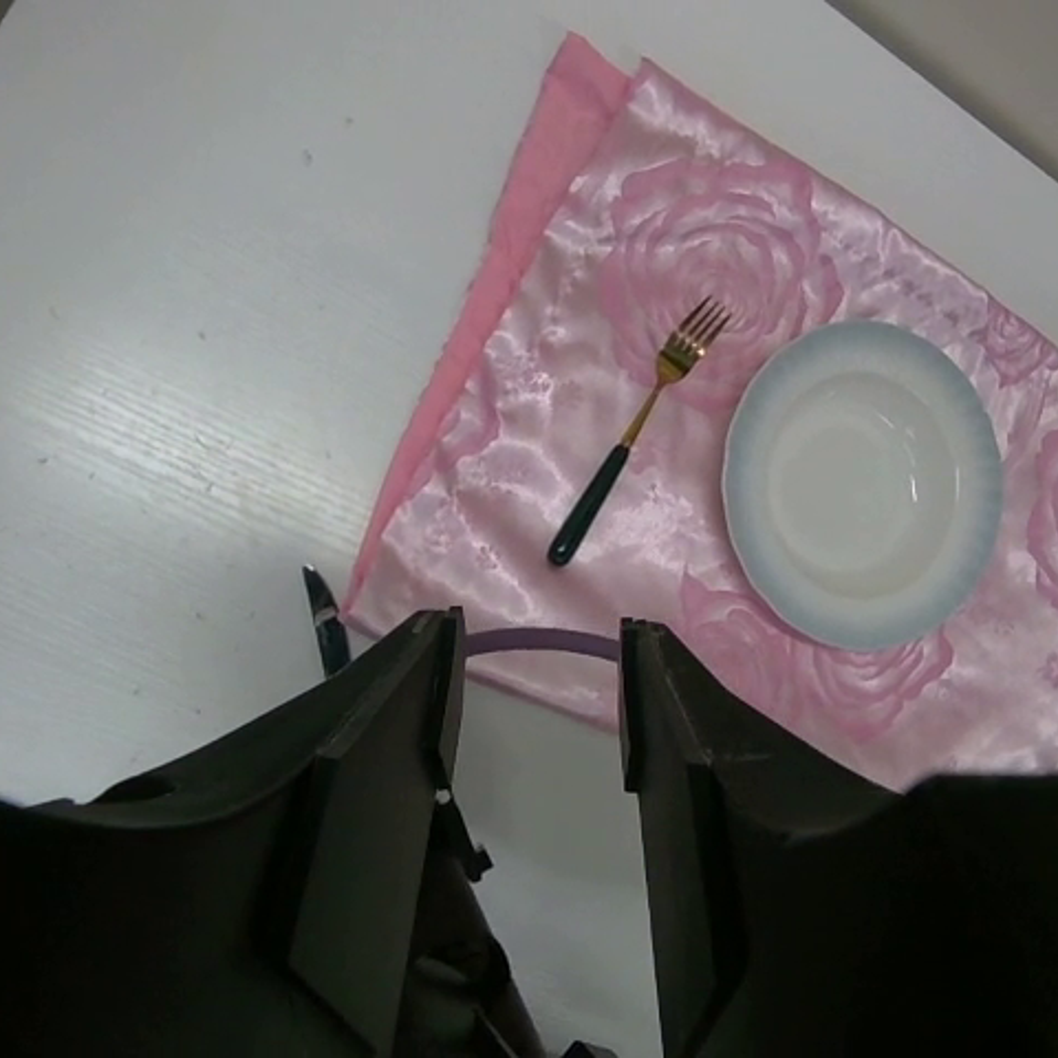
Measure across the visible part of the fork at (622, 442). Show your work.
Actual span ≈ 19.4 cm
Opposite edges: (547, 557), (716, 302)
Span in the image = √((716 − 547)² + (557 − 302)²) = 306 px
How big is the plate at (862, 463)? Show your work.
Actual span ≈ 20.8 cm
Opposite edges: (862, 322), (862, 651)
Span in the image = 651 − 322 = 329 px
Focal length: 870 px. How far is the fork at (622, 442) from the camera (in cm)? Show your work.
Depth = focal length × actual span / span in the image = 870 × 19.4 / 306 = 55.2 cm
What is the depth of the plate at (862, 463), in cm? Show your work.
Depth = focal length × actual span / span in the image = 870 × 20.8 / 329 = 55.0 cm
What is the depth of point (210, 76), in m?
0.462
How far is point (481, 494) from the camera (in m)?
0.503
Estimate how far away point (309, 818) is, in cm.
7.7
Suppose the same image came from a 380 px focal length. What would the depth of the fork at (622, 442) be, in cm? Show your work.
Depth = focal length × actual span / span in the image = 380 × 19.4 / 306 = 24.1 cm
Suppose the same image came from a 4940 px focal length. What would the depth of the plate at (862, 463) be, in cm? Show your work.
Depth = focal length × actual span / span in the image = 4940 × 20.8 / 329 = 312.3 cm
